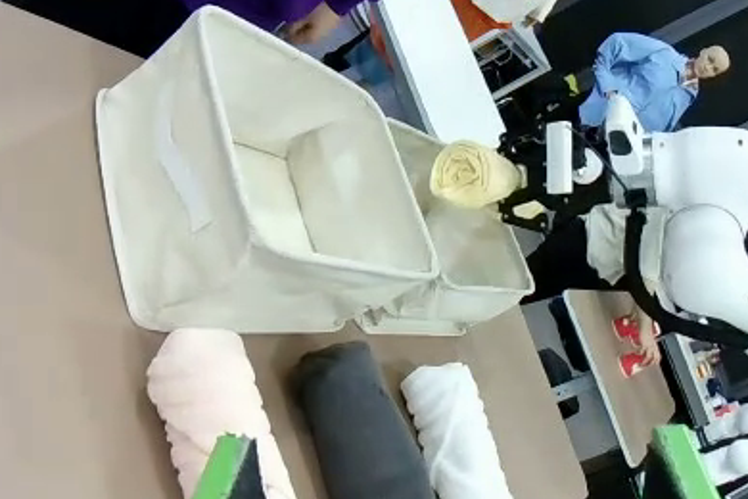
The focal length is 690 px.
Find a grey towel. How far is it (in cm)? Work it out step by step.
Position in the image: (373, 465)
Opposite edges: (322, 475), (415, 445)
Size in the image = √((415 − 322)² + (475 − 445)²) = 98 px
Real size ≈ 8.6 cm
Depth = focal length × real size / size in the image = 690 × 8.6 / 98 = 60.6 cm
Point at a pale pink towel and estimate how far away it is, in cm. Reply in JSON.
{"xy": [206, 398], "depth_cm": 43.5}
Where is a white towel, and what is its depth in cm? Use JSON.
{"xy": [440, 392], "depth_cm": 73.5}
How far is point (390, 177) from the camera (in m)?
0.715
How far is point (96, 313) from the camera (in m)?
0.453
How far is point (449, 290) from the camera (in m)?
0.749
